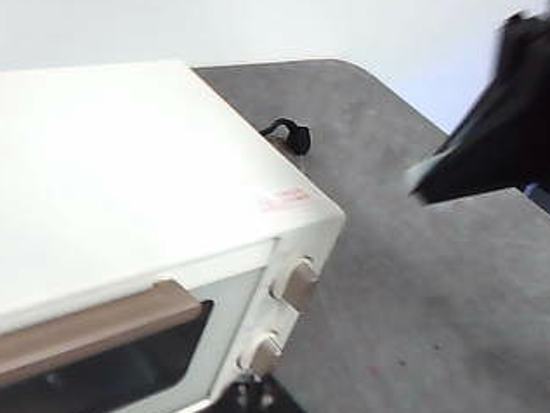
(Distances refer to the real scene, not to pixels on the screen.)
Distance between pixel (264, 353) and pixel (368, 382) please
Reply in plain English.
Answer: I get 16.7cm.
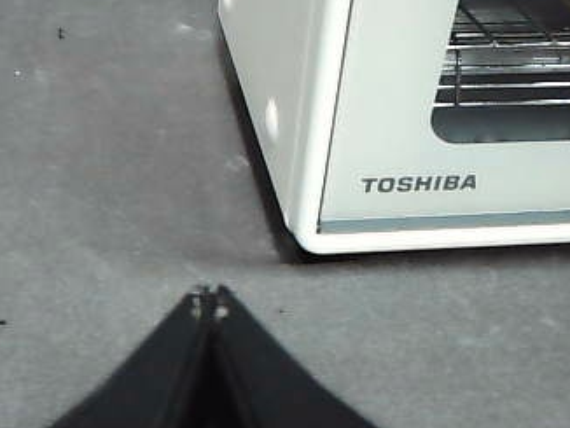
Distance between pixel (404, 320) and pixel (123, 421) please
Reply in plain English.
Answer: I get 21.7cm.
